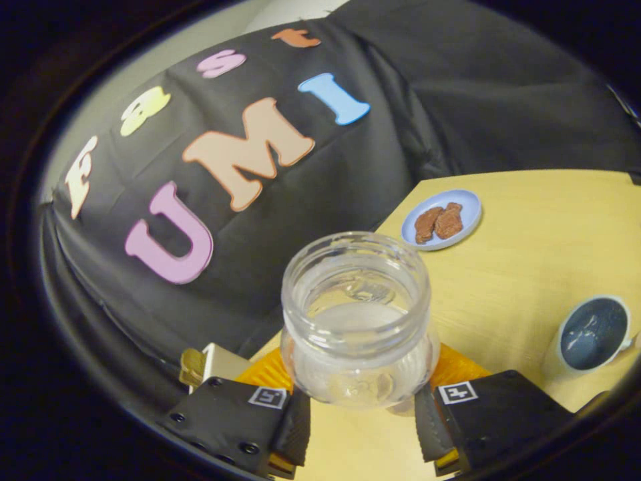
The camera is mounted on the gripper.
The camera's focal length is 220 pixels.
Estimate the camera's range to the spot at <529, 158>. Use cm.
about 60.4 centimeters
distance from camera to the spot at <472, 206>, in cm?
about 43.4 centimeters
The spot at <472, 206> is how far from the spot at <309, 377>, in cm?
about 53.9 centimeters
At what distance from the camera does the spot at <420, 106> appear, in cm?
about 84.1 centimeters
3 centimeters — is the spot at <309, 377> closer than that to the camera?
no
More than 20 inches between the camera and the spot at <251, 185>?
yes
